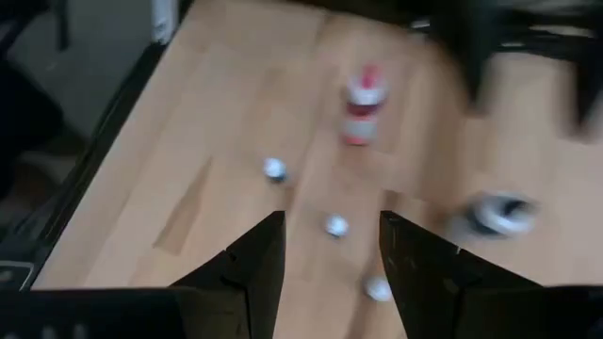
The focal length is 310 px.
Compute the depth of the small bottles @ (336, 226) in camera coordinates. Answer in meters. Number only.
0.279
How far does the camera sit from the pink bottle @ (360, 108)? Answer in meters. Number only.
0.270
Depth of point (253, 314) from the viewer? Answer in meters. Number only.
0.065
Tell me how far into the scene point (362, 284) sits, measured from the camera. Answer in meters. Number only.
0.295
